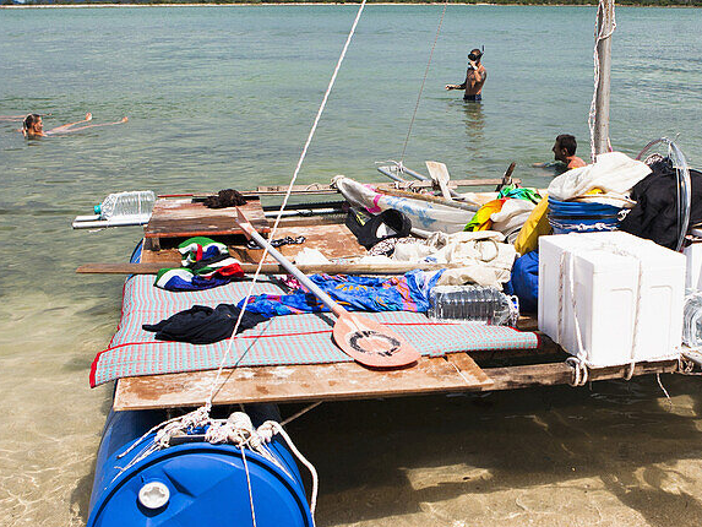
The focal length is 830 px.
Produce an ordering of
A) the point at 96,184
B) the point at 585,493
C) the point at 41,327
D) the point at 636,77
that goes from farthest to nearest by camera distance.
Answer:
the point at 636,77, the point at 96,184, the point at 41,327, the point at 585,493

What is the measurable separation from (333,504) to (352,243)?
337 cm

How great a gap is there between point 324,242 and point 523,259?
2907 mm

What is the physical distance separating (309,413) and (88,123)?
66.7 feet

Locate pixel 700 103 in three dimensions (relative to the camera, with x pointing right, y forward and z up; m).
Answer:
(12.69, 28.58, 5.82)

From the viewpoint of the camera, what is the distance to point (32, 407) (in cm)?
732

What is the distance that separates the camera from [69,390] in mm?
7633

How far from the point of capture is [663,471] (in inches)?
217

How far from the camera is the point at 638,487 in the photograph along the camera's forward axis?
536cm

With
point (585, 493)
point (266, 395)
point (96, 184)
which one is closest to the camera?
point (266, 395)

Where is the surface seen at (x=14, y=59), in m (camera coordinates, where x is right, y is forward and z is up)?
(-19.72, 52.15, 12.18)

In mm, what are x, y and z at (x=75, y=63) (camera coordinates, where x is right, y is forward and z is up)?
(-15123, 48408, 11206)

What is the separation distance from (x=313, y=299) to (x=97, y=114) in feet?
76.2

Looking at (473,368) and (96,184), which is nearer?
(473,368)

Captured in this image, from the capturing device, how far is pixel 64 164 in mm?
18896

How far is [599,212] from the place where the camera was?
18.3ft

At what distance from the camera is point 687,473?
17.9ft

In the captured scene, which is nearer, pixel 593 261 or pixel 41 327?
pixel 593 261

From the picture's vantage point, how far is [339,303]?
19.3 ft

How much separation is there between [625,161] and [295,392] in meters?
3.05

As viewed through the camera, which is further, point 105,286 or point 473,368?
point 105,286

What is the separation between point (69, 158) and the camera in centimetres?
1962

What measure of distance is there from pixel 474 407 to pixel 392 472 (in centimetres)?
115
